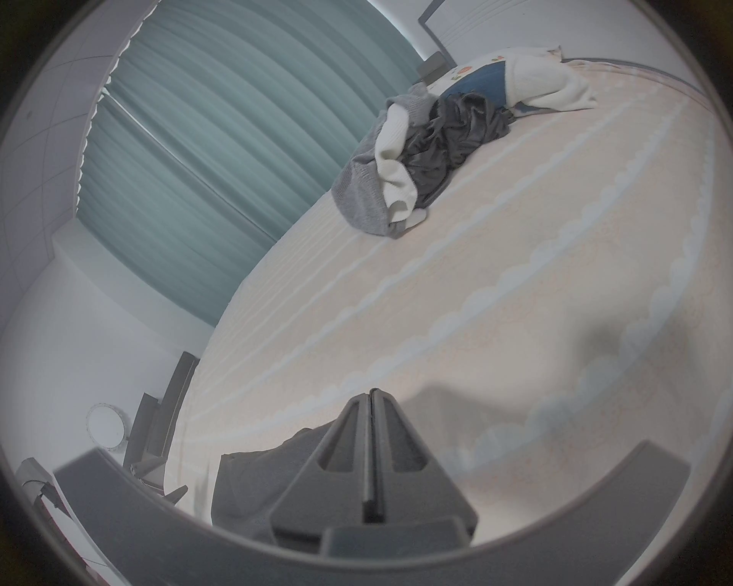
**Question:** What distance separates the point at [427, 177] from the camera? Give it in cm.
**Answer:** It's roughly 21.9 centimetres from the lens.

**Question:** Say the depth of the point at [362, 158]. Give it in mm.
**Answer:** Depth: 206 millimetres.

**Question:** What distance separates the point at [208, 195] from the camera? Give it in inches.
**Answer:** I'd estimate 47.0 inches.

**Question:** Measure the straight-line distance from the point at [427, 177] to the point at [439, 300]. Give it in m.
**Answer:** 0.168 metres or so.

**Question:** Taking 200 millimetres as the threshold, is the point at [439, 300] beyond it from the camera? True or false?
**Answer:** False

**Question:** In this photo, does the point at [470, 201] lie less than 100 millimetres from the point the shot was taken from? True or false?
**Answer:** False

